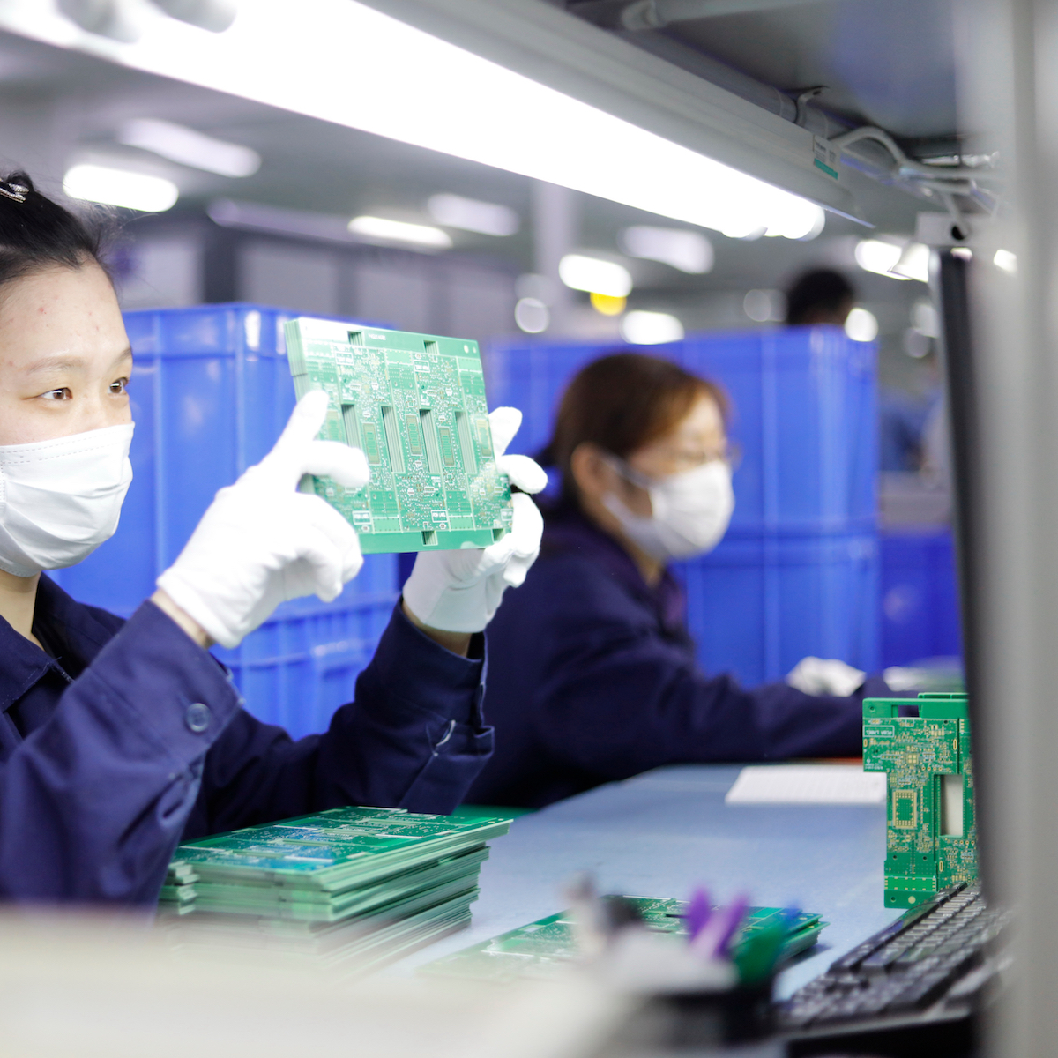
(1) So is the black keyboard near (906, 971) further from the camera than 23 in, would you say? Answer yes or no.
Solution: Yes
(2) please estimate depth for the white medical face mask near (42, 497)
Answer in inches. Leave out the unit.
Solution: 51.1
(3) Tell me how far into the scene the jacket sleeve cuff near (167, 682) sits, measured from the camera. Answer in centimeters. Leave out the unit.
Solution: 113.3
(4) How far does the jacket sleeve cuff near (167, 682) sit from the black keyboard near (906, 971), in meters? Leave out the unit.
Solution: 0.409
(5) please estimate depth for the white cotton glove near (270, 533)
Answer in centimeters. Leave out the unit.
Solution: 117.4
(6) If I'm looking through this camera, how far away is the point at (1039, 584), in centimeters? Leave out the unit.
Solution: 87.0
